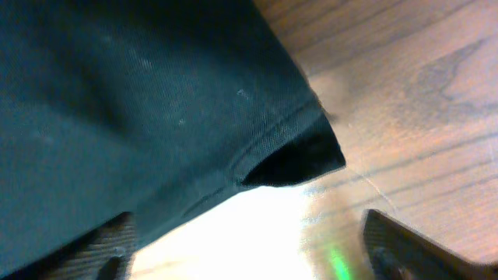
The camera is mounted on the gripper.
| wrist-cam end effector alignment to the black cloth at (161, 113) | Left 3.7 cm and up 3.6 cm |
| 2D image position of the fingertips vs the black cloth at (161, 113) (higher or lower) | Lower |
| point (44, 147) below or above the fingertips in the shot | Above |
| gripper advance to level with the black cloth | 3.1 cm |
